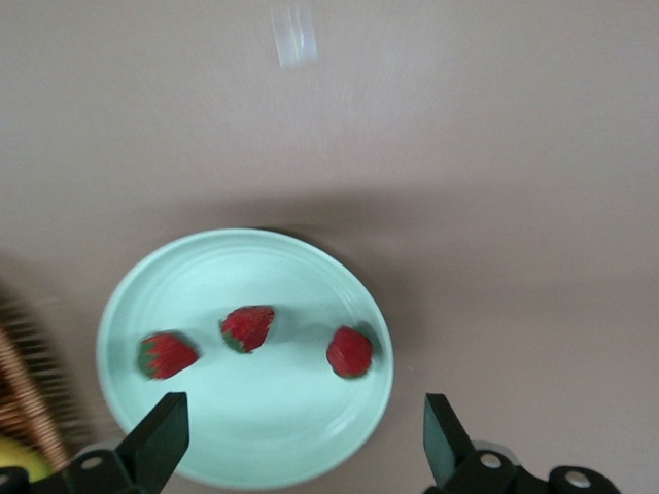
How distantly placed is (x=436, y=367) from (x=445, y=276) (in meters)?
0.072

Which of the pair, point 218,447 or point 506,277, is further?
point 218,447

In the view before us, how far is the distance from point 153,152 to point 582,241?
11.58 inches

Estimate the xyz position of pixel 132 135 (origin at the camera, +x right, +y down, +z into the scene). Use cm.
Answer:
(-12.8, -7.4, 25.3)

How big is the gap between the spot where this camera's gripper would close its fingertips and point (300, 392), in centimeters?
14.0

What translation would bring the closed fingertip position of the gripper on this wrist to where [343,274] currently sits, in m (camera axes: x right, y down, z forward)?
(0.017, -0.048, 0.091)

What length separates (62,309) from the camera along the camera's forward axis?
0.931ft

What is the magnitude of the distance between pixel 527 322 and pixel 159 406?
0.254 metres

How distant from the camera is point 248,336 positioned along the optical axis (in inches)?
10.06

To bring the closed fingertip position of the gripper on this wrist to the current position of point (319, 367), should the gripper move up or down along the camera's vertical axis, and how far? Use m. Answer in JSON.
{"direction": "down", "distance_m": 0.023}

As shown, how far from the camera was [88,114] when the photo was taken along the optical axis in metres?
0.250

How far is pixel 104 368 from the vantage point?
0.267 meters

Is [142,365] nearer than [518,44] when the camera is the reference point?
No

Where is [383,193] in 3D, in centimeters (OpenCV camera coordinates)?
(3.4, -3.8, 26.4)

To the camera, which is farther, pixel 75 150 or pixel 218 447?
pixel 218 447

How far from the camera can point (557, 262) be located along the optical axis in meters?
0.278

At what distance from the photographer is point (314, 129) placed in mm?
253

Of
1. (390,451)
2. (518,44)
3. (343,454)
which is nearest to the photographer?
(518,44)

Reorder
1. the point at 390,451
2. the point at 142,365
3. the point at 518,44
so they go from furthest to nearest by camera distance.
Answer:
the point at 390,451
the point at 142,365
the point at 518,44

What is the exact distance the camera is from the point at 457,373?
0.300 m

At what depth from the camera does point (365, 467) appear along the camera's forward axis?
32.2 cm

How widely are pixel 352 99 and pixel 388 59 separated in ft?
0.105

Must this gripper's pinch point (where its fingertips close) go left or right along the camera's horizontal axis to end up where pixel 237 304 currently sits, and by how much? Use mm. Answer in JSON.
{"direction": "left", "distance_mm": 56}

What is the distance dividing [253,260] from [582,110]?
233 millimetres

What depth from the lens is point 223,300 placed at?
278 mm

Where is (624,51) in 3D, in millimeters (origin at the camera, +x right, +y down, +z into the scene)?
(179, -122, 243)

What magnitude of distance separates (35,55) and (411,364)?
0.319m
